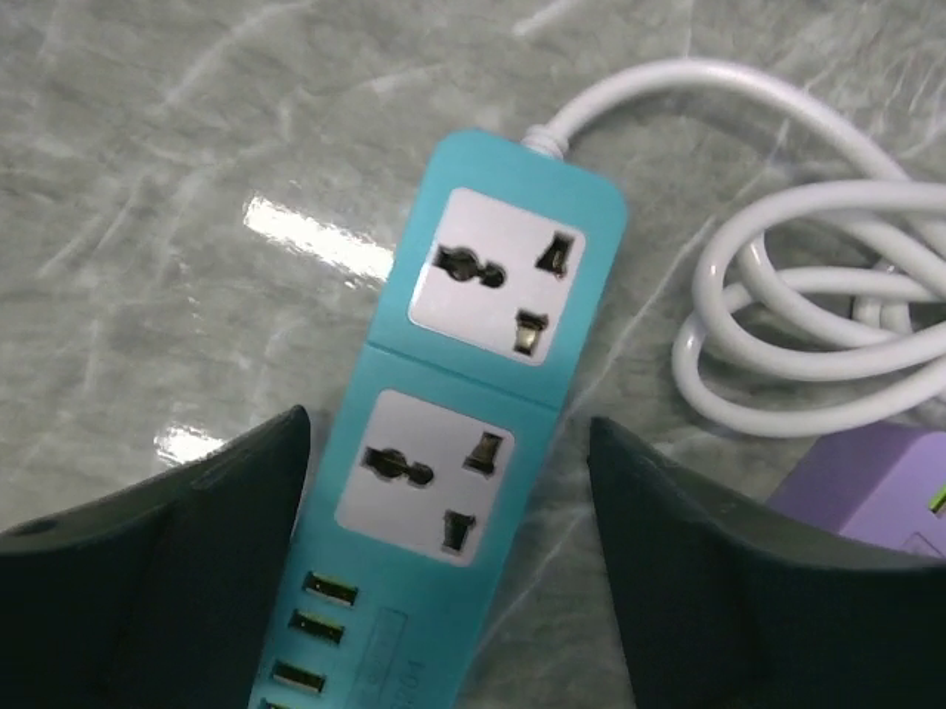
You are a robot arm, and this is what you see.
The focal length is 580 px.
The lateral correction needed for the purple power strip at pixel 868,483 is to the right.
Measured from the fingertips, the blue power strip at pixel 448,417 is 0.019 meters away.
